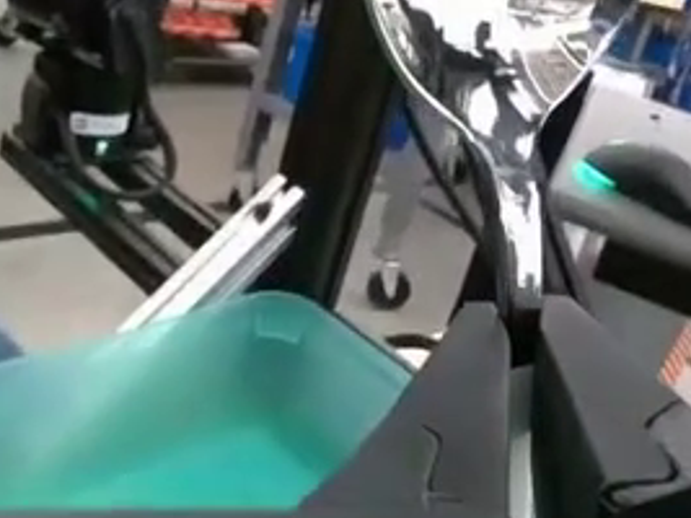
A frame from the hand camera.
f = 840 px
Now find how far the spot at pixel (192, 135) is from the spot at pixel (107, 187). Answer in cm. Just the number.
233.8
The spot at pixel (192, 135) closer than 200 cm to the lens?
No.
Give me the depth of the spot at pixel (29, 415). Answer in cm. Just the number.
29.2
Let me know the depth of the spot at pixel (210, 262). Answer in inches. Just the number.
14.4
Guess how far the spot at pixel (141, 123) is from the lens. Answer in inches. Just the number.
22.3
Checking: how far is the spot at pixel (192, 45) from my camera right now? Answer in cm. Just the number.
331.2
